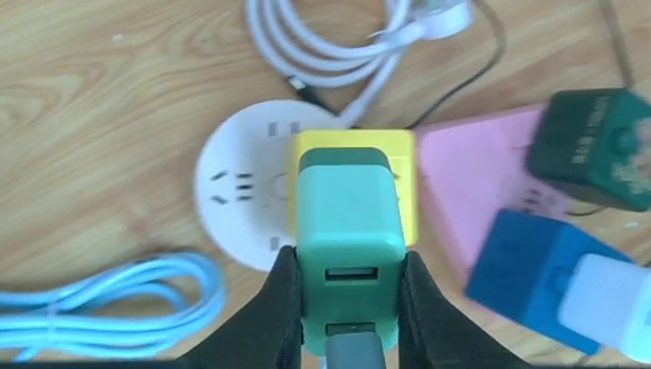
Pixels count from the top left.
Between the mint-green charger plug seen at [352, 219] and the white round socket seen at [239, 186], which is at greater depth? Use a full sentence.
Looking at the mint-green charger plug seen at [352, 219] and the white round socket seen at [239, 186], the one further back is the white round socket.
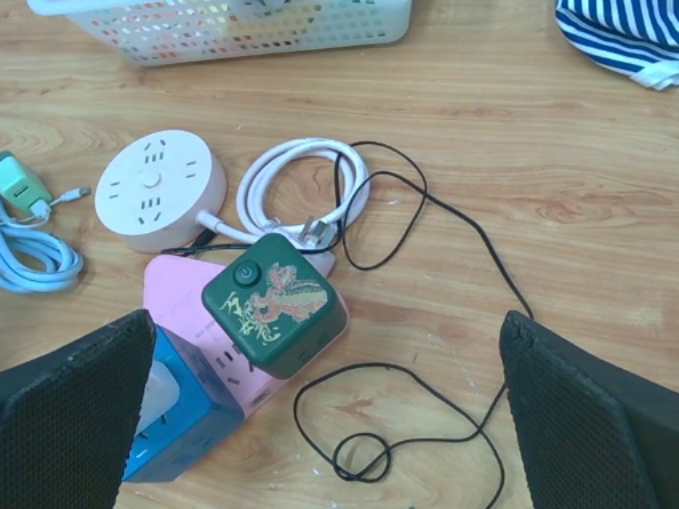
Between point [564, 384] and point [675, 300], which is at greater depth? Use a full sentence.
Looking at point [564, 384] and point [675, 300], the one further back is point [675, 300].
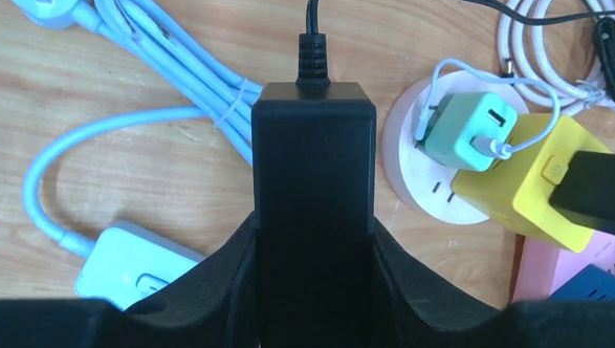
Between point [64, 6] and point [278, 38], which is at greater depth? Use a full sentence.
Looking at point [64, 6] and point [278, 38], the one further back is point [278, 38].
